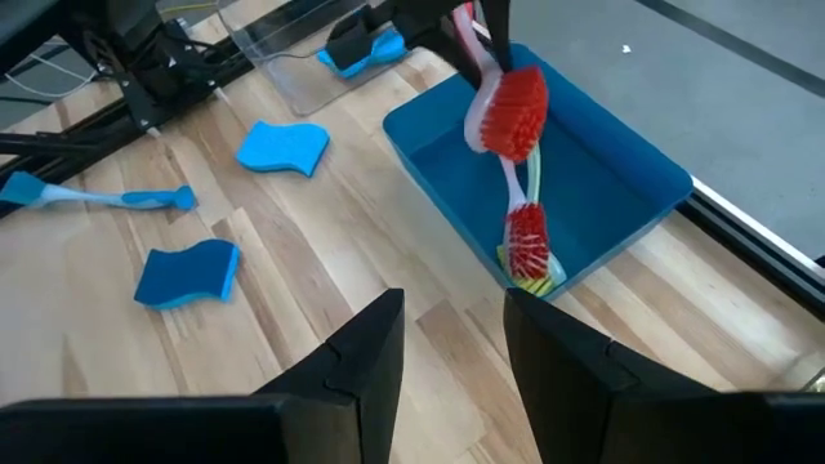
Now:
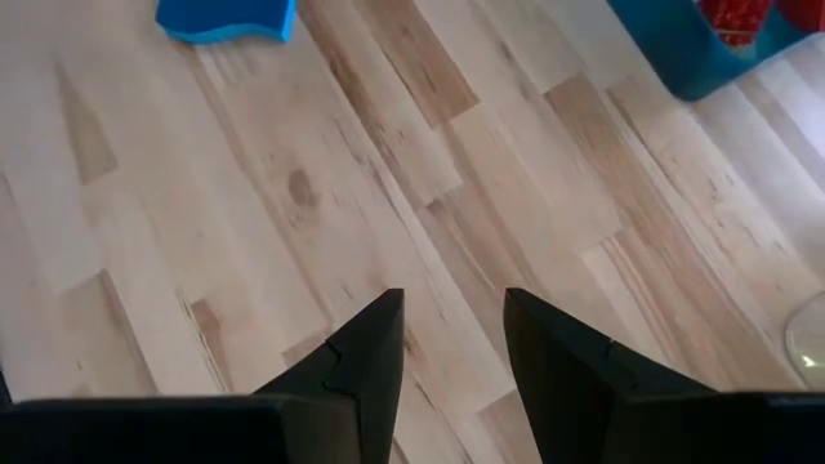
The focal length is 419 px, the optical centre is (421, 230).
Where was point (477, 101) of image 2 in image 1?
hidden
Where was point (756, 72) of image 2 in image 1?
[580, 280]
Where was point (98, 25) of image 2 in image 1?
[98, 303]
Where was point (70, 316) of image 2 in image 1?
out of view
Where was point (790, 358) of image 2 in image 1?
out of view
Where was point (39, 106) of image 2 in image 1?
[45, 373]
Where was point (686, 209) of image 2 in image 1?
hidden
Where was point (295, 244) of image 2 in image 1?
out of view
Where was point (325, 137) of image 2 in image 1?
[249, 376]
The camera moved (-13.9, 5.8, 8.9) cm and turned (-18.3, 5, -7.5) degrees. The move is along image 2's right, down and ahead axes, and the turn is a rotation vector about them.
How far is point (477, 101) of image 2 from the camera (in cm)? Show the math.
Match in image 1: hidden, so can't triangulate
Depth ~ 32.5 cm
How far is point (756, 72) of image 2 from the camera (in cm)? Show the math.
Match in image 1: (580, 280)
Lens distortion: small
With the camera's turn undone = (580, 280) rotated by (18.3, -5, 7.5) degrees = (541, 163)
Disparity in x = 541 - 756 = -215 px
Pixels from centre = 541 - 421 = 120 px
Depth = (focal length * move right - pixels from centre * move ahead) / disparity = (419 * (-13.9) - 120 * 8.9) / (-215) = (-5824.1 - 1068) / (-215) = -6892.1 / (-215) = 32.1 cm
